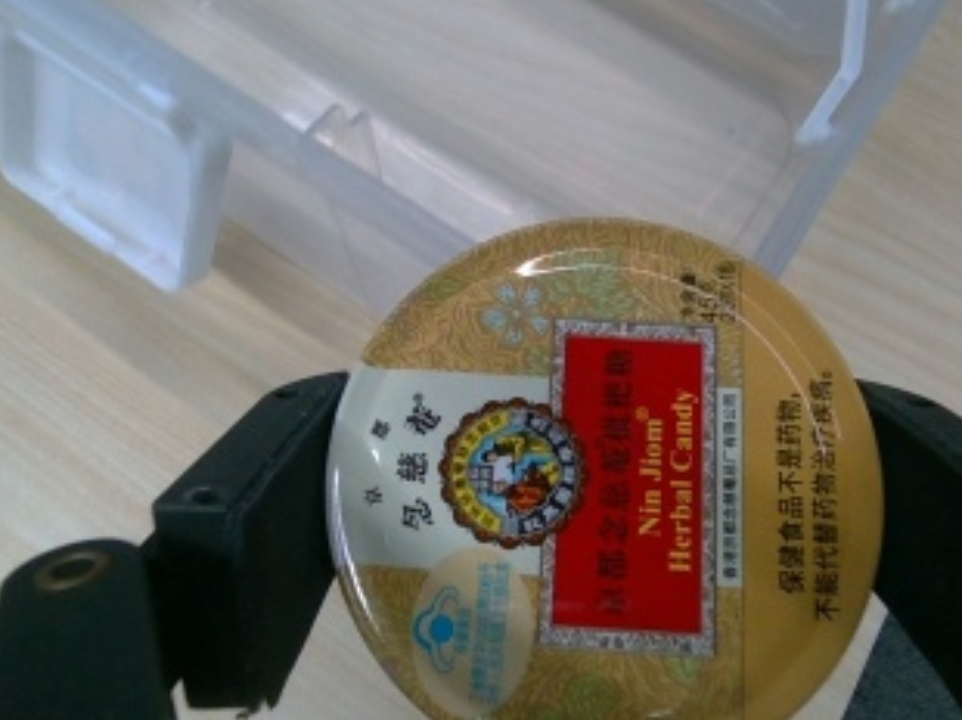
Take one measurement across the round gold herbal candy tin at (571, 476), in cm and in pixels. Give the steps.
Physical size ≈ 6.4 cm
Edge pixels: (330, 476), (879, 476)
Apparent size = 879 − 330 = 549 px
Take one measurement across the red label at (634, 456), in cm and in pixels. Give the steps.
Physical size ≈ 3.3 cm
Edge pixels: (626, 628), (641, 340)
Apparent size = √((641 − 626)² + (628 − 340)²) = 288 px
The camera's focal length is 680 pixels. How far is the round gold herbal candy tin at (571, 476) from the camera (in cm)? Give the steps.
Depth = focal length × physical size / apparent size = 680 × 6.4 / 549 = 7.9 cm
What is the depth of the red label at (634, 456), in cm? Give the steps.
Depth = focal length × physical size / apparent size = 680 × 3.3 / 288 = 7.8 cm
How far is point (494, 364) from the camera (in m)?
0.081
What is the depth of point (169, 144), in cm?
16.1
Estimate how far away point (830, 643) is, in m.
0.075
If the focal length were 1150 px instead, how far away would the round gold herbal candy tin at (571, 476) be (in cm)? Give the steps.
Depth = focal length × physical size / apparent size = 1150 × 6.4 / 549 = 13.4 cm
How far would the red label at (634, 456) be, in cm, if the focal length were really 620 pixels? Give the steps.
Depth = focal length × physical size / apparent size = 620 × 3.3 / 288 = 7.1 cm
